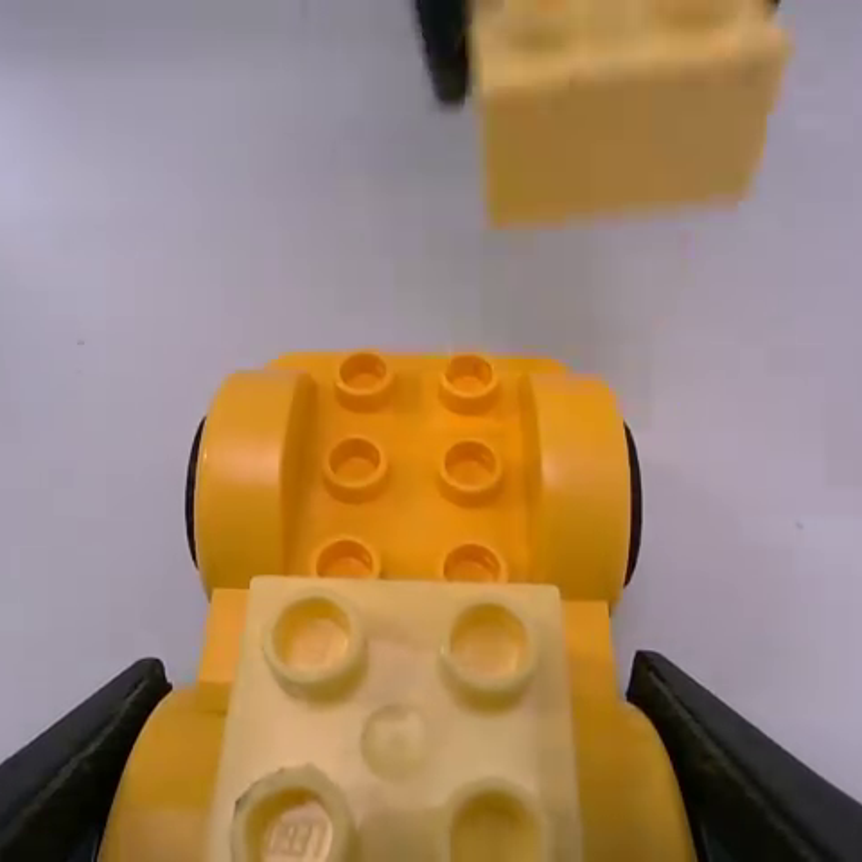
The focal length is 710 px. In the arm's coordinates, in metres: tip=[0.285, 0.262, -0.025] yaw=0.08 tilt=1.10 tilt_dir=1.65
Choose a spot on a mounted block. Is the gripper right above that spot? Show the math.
Mounted block: pixel (394, 719)
Spot straight below the gripper: (400, 697)
Error right in the image ≈ 0.000 m
Error up in the image ≈ -0.011 m
Image right, in the arm's axes = (cos(yaw), sin(yaw)) = (cos(0.08), sin(0.08)) = (0.997, 0.080)
Image up, in the arm's axes = (-sin(yaw), cos(yaw)) = (-0.080, 0.997)
Move = error right × image right + error up × image up = 0.000 × (0.997, 0.080) + (-0.011) × (-0.080, 0.997) = (0.001, -0.011) m
Target = tip + move = (0.285, 0.262) + (0.001, -0.011) = (0.286, 0.251) m
Length of the move = √(0.001² + (-0.011)²) = 0.011 m
Lined up (within 0.02 m)? 0.011 < 0.02, so yes
